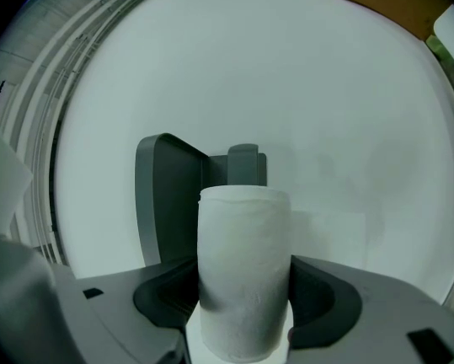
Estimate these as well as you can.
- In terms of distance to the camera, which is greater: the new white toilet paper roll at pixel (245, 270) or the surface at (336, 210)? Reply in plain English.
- The surface at (336, 210) is further away.
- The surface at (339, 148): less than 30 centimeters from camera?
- Yes.
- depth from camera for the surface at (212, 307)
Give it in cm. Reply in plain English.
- The surface at (212, 307) sits about 6.0 centimeters away.
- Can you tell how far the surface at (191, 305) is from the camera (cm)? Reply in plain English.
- Approximately 6.5 centimeters.
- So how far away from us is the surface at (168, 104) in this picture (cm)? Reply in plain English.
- Its depth is about 21.2 centimeters.
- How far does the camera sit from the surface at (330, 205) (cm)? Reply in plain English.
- About 14.0 centimeters.
